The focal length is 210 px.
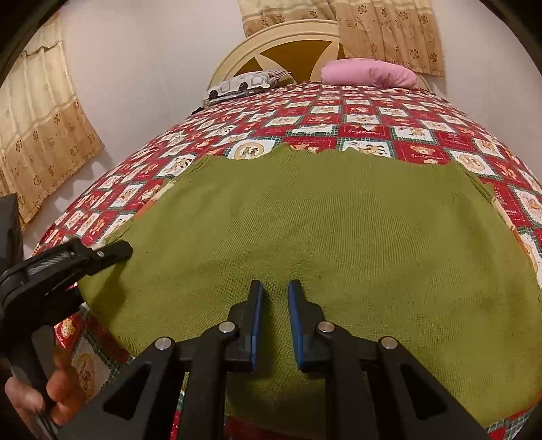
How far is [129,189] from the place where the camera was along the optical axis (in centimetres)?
38.9

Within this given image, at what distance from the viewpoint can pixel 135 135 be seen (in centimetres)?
146.7

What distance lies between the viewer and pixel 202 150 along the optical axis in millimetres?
414

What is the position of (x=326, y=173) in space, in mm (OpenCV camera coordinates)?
(58, -65, 213)

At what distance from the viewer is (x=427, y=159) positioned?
8.78 inches

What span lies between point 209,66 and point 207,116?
1.04 m

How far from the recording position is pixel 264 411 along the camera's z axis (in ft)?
0.25

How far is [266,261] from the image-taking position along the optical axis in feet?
0.47

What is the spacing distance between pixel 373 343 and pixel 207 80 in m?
2.10

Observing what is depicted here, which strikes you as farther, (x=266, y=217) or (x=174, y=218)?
(x=174, y=218)

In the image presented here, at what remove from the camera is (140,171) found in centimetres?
44.4

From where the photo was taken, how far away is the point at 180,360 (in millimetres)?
61

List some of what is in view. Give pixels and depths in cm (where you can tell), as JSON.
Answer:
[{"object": "green knit sweater", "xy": [322, 220], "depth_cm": 16.2}, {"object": "patterned pillow", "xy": [244, 83], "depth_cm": 110.5}, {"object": "cream headboard", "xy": [298, 37]}, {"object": "pink pillow", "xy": [369, 73], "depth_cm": 72.7}]

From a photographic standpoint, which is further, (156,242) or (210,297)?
(156,242)

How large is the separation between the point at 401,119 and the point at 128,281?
56.1 cm

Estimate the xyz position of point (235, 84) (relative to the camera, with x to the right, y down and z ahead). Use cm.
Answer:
(-24.5, -101.7, 113.8)
